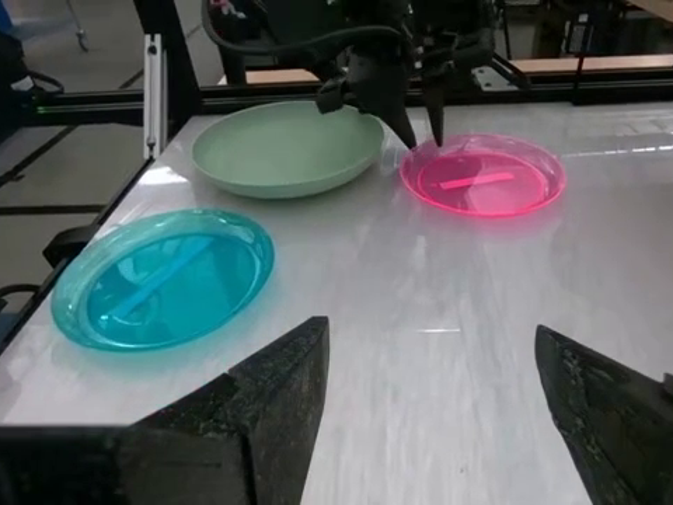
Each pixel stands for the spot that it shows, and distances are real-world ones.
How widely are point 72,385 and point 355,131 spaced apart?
13.53 inches

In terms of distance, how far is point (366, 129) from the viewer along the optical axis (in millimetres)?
482

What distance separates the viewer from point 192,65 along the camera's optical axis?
601 mm

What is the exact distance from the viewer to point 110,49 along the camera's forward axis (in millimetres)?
3682

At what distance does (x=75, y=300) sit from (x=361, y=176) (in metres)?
0.266

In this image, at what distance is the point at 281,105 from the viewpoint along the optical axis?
53.3 centimetres

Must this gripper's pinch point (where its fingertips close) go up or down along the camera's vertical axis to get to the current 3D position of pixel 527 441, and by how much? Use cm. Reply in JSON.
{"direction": "down", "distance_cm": 8.0}

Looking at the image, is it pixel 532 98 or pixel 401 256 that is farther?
pixel 532 98

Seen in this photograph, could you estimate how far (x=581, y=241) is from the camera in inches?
13.68

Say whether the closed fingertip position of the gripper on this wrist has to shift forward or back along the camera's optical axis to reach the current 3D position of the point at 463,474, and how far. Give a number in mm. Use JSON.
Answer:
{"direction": "forward", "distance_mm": 114}

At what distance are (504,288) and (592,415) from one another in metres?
0.253

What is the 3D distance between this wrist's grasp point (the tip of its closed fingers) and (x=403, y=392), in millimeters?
169

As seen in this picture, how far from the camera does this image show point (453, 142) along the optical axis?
487 millimetres

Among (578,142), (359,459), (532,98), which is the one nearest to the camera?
(359,459)

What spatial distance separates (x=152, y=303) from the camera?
0.343 m

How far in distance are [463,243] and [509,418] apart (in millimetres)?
155

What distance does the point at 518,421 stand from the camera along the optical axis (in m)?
0.239

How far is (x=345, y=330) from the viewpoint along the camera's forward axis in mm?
304

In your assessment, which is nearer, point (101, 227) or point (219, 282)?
point (219, 282)

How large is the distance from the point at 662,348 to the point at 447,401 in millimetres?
142

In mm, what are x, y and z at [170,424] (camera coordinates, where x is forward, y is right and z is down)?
(61, -21, 22)

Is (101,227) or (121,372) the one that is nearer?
(121,372)

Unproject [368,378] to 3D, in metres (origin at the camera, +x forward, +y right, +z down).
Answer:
(0.273, 0.020, 0.075)

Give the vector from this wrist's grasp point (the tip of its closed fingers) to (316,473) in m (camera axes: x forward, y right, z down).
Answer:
(0.125, -0.031, 0.093)

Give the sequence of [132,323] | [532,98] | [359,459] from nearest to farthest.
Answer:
[359,459] → [132,323] → [532,98]

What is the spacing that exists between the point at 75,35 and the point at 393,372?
4588 millimetres

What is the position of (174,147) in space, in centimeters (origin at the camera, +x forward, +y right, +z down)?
(54.6, -18.5, -12.1)
